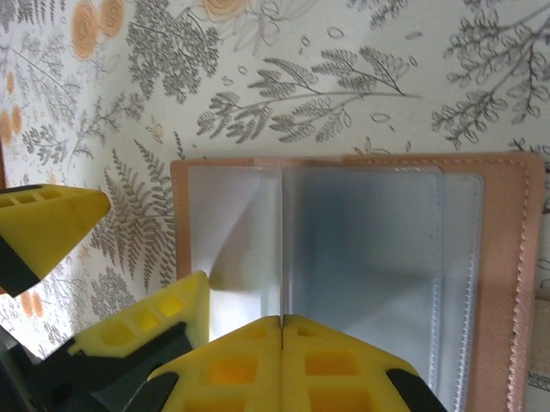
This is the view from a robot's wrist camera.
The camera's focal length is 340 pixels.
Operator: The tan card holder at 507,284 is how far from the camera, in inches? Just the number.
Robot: 3.9
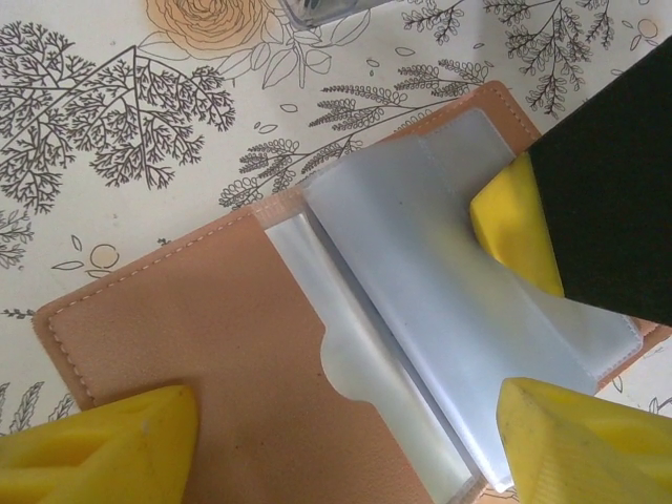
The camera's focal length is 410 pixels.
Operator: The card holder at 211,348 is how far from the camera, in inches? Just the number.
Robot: 4.2
